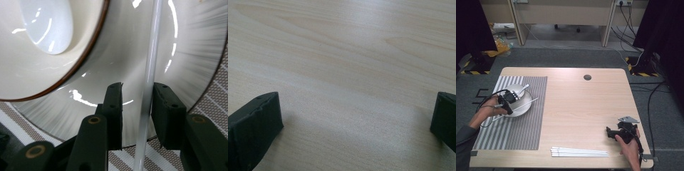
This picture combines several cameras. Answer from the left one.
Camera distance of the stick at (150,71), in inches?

It's 3.7 inches away.

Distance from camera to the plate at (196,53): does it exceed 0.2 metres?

no

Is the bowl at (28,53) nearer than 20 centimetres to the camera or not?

yes

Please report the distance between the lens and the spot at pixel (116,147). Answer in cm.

Around 7.5 centimetres.

